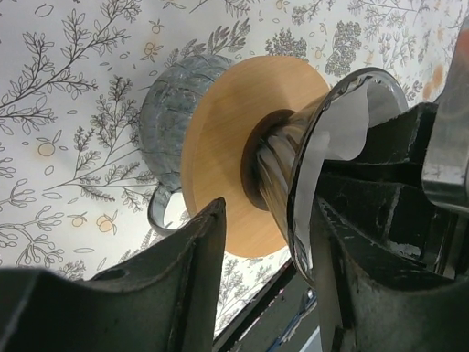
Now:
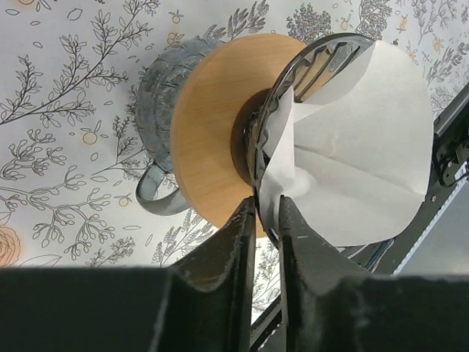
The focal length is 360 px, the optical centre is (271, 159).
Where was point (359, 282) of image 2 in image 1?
on the gripper
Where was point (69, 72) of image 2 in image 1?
[30, 74]
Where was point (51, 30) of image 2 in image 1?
[14, 25]
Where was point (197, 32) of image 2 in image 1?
[177, 45]
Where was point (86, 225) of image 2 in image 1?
[30, 247]
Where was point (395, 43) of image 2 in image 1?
hidden
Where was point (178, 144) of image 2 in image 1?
moved
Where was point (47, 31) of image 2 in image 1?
[8, 25]
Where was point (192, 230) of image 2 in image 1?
hidden
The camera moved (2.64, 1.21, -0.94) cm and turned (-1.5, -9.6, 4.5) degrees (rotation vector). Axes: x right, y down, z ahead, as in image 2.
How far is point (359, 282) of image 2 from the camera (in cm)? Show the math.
Match in image 1: it moves with the camera, so can't triangulate
Depth by eye ~ 3.5 cm
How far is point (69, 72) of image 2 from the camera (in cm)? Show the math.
Match in image 1: (30, 74)
Lens distortion: small
With the camera's turn undone = (30, 74) rotated by (1.5, 9.6, -4.5) degrees = (103, 88)
Disparity in x = 103 - 69 = 34 px
Pixels from centre = 103 - 271 = -168 px
Depth = (focal length * move right - pixels from centre * move ahead) / disparity = (360 * 2.64 - (-168) * (-0.94)) / 34 = (950.4 - 157.92) / 34 = 792.48 / 34 = 23.3 cm
